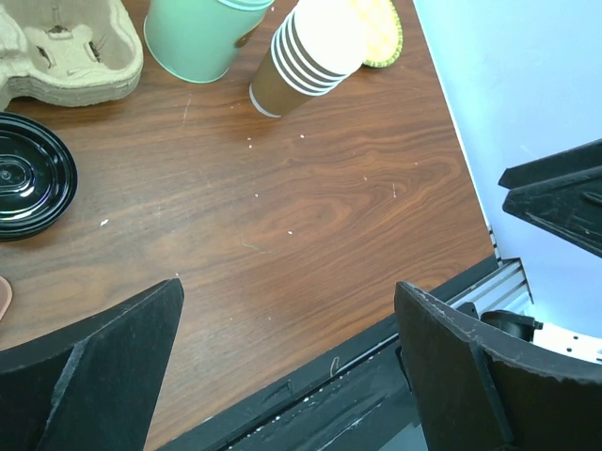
Looking at the image, how far left or right of the fingertips is the black lid near (39, 173) in inches?
left: 8.2 inches
How far forward must the end effector still travel before its fingertips draw even with the black lid near (39, 173) in inches?
5.9 inches
